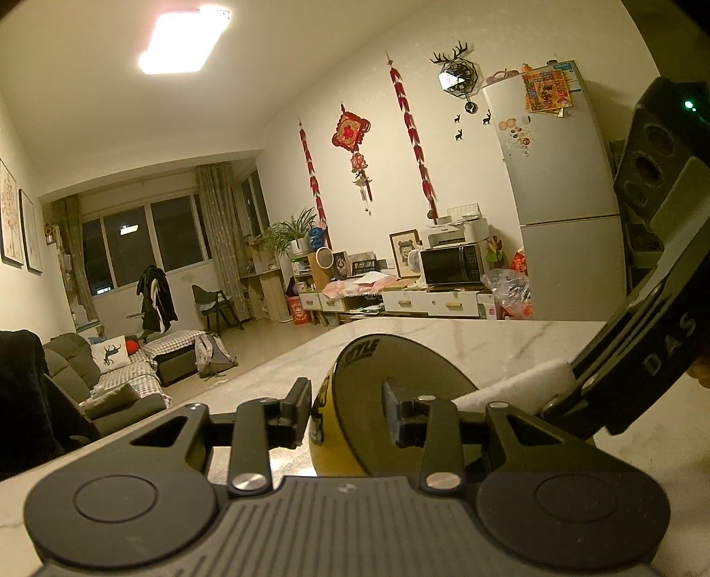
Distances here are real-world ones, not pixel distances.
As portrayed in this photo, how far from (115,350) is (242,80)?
9.071ft

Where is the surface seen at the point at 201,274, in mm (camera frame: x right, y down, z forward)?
(-2005, -460, 4201)

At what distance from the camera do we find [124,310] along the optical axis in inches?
137.72

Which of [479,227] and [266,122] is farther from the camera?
[266,122]

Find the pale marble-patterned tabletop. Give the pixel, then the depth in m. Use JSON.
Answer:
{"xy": [488, 337], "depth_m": 0.408}

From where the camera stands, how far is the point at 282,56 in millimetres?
2296

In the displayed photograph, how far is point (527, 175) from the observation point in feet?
4.487

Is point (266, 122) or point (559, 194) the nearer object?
point (559, 194)

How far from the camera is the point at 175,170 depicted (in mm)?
3843

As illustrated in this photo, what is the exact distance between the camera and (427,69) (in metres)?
1.981

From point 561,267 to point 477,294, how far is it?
62.2 centimetres

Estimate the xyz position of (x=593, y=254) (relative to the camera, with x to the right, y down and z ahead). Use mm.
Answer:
(1172, -256, 1240)

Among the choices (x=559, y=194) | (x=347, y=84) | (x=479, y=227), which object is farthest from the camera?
(x=347, y=84)

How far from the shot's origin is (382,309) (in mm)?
2694

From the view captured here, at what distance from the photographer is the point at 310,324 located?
3.594 metres

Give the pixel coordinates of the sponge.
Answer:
(518,381)

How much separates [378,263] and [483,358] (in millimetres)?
2640

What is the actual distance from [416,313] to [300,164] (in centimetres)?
213.0

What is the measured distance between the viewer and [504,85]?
124.6 cm
